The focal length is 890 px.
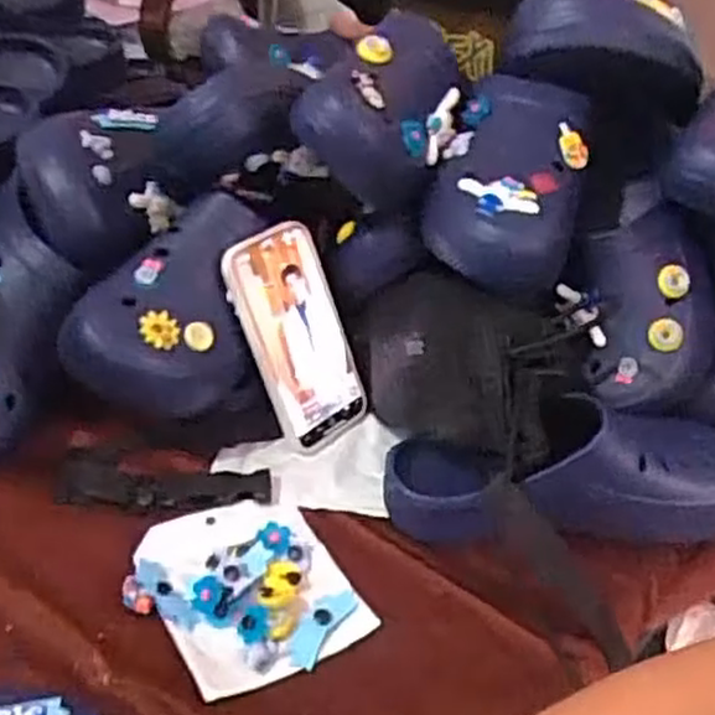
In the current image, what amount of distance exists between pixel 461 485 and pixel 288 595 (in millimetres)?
140

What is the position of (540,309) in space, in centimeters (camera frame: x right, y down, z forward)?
(13.3, -3.4, 64.8)

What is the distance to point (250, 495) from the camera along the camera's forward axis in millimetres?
629

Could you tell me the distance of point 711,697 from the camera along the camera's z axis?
1.239 ft

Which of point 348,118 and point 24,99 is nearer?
point 348,118

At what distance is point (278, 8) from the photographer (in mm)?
2159

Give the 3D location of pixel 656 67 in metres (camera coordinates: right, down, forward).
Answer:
(0.224, -0.217, 0.685)

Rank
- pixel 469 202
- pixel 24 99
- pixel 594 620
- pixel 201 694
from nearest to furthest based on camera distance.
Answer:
pixel 201 694 → pixel 594 620 → pixel 469 202 → pixel 24 99

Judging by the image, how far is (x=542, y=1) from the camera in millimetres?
671

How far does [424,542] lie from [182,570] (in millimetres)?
166

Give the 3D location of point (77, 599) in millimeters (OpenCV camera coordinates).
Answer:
(-183, 159, 571)

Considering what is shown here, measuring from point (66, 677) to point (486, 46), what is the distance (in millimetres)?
837

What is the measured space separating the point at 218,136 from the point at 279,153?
0.046 meters

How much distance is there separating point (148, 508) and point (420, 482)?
0.195m

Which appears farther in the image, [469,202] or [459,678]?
[469,202]

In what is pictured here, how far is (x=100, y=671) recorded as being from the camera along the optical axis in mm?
521

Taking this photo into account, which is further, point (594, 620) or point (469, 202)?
point (469, 202)

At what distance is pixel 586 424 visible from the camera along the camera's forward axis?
595mm

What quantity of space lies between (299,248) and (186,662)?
319mm

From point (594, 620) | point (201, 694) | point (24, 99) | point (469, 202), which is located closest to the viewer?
point (201, 694)

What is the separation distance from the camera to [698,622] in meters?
0.745

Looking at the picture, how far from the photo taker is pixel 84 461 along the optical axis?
0.670m

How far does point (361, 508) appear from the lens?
0.645 meters
